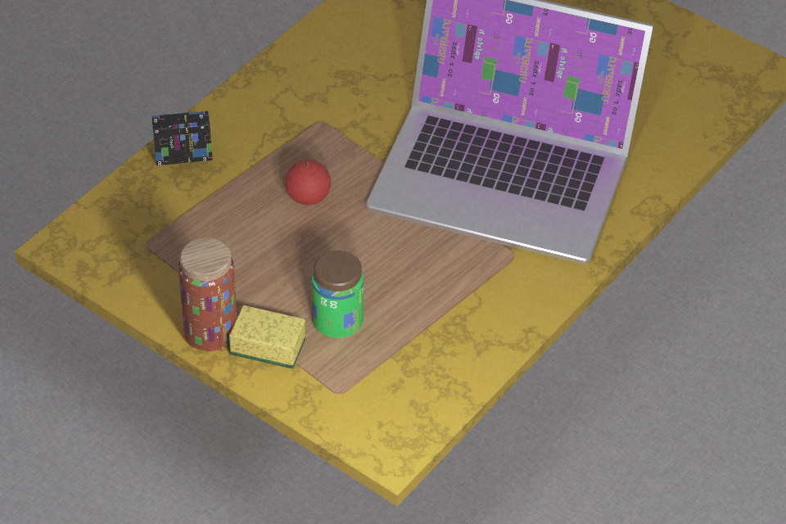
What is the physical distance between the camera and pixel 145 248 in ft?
9.568

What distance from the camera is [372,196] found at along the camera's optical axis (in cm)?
296.9

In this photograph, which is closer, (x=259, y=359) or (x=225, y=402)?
(x=259, y=359)

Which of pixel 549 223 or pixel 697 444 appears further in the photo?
pixel 697 444

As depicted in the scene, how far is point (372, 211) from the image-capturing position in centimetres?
296.1

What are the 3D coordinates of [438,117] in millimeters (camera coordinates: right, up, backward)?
(66, 209, -3078)

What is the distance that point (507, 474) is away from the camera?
143.42 inches

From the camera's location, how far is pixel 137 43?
172.22 inches

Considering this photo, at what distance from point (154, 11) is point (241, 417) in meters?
1.102

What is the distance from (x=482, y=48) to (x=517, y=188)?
211mm

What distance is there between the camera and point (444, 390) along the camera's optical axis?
2755 millimetres

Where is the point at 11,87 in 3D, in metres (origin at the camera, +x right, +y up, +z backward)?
(-0.767, 0.352, -4.281)

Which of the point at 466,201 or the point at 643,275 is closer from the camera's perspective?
the point at 466,201

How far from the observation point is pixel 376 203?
2959 millimetres

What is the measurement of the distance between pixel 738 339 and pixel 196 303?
4.717ft

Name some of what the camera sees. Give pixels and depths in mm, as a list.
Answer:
- box (182,137): 2992 mm
- sponge (267,336): 2755 mm

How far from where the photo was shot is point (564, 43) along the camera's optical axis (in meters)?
2.989

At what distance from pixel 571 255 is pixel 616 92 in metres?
0.258
